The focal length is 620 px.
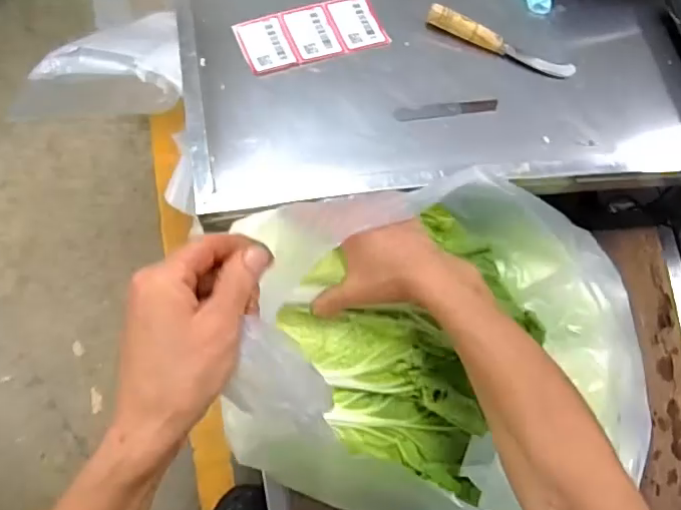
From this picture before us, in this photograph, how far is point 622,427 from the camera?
0.541m

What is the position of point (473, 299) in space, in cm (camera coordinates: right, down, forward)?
(9.6, 3.0, 43.4)

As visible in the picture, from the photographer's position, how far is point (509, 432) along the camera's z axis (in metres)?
0.381

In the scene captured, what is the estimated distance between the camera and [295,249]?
0.456 meters

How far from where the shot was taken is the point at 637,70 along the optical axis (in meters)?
0.699

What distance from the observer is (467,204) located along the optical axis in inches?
22.13

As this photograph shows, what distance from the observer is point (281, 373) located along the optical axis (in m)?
0.341

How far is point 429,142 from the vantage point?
61.4cm

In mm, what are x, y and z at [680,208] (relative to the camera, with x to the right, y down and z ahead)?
(625, -100, 1008)

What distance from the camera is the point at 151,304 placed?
29.9 centimetres

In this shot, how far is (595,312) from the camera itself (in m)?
0.547

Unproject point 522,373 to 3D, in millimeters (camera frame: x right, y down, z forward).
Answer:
(120, 75, 387)
